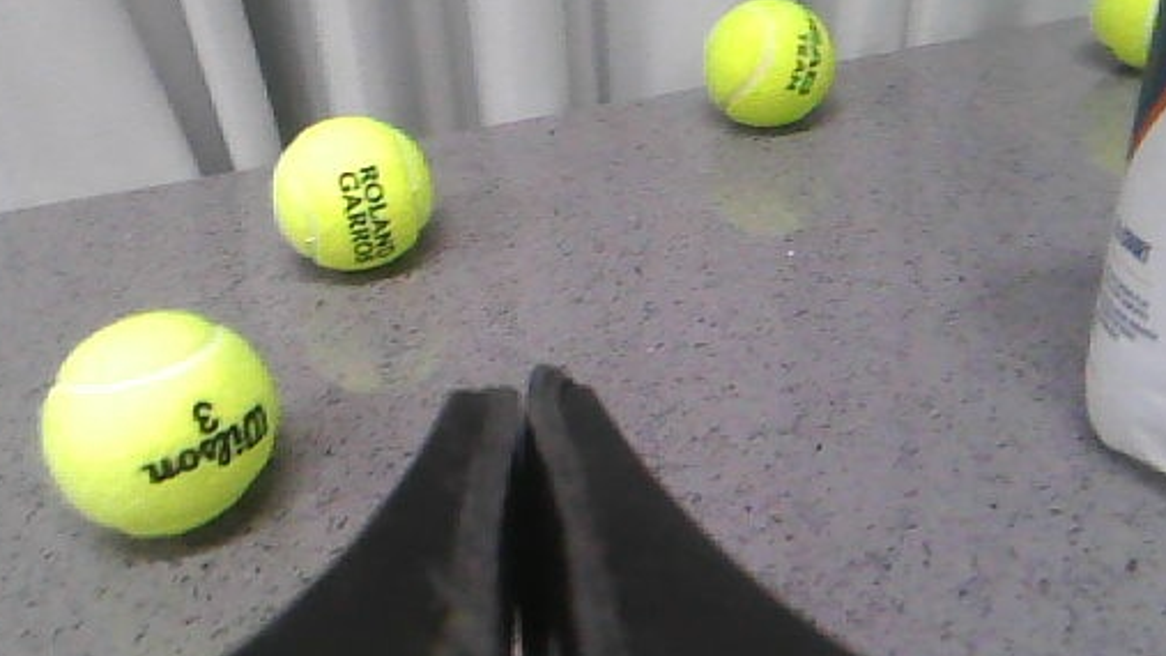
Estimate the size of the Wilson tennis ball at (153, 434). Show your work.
Physical span ≈ 6.4 cm
Endpoints: (108, 525), (209, 323)
Span in pixels = sqrt((209 - 108)^2 + (525 - 323)^2) = 226 px
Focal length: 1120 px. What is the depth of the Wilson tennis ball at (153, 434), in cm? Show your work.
Depth = focal length * physical span / span in pixels = 1120 * 6.4 / 226 = 31.7 cm
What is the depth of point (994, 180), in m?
0.510
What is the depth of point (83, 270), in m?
0.524
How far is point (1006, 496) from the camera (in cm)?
33.3
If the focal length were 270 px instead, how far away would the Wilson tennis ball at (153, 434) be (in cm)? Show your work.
Depth = focal length * physical span / span in pixels = 270 * 6.4 / 226 = 7.6 cm
